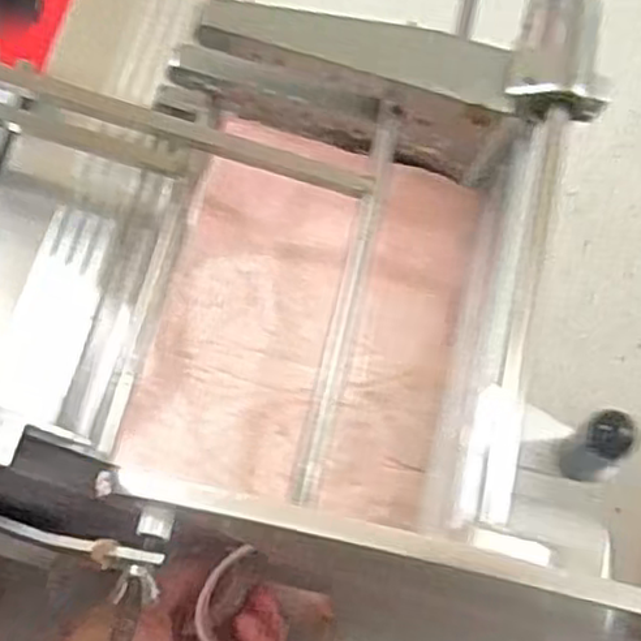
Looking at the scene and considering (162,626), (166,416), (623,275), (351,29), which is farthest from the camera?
(623,275)

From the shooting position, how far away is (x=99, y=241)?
514mm

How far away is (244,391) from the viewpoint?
464mm

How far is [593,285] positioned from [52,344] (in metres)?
0.56

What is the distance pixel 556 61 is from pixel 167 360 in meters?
0.27

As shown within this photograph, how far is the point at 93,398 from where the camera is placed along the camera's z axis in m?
0.48

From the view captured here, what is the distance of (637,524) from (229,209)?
61.4 centimetres

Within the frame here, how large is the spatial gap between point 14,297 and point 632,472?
2.187ft

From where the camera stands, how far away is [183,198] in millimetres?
507

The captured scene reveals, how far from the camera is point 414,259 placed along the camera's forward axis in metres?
0.50

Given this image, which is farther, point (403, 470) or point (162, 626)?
point (403, 470)

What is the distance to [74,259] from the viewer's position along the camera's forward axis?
50.7cm

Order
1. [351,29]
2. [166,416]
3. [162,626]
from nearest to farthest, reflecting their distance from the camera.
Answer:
[162,626]
[166,416]
[351,29]

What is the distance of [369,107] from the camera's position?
19.63 inches

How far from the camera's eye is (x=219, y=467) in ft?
1.43

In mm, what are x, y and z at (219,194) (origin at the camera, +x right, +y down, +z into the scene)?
(-61, -76, 513)

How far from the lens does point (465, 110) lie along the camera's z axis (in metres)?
0.47

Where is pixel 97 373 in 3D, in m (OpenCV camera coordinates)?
(-0.130, 0.031, 0.489)

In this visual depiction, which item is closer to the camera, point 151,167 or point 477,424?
point 477,424

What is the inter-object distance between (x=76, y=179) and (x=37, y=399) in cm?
13.7

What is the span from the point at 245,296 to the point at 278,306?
0.02m

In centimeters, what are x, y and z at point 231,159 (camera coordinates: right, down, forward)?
(-5.5, -9.9, 52.2)

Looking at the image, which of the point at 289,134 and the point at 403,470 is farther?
the point at 289,134
